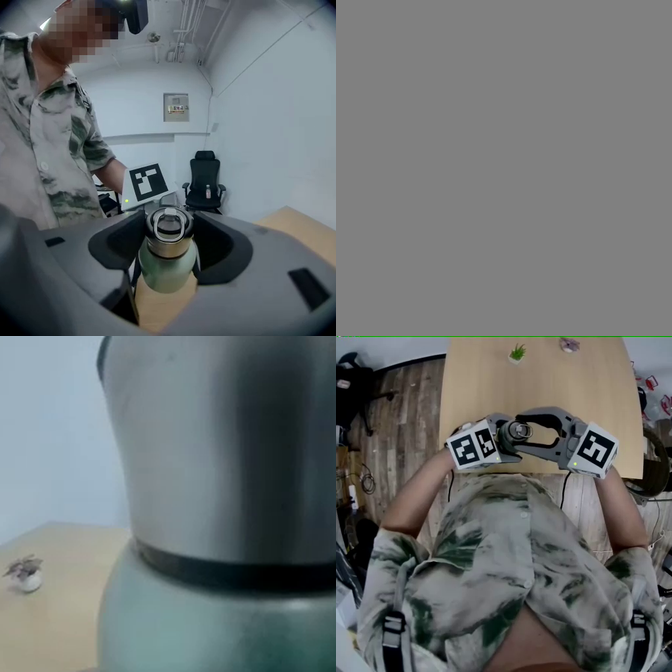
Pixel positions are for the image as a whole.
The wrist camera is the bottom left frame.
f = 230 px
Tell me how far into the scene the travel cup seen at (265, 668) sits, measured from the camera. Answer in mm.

63 millimetres

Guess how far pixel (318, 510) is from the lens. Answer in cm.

6.7 centimetres

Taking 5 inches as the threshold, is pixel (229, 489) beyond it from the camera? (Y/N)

N

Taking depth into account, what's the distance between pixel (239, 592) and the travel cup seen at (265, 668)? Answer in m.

0.030 metres

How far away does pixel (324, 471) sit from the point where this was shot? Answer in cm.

6.8 centimetres

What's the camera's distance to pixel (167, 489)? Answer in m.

0.091 metres

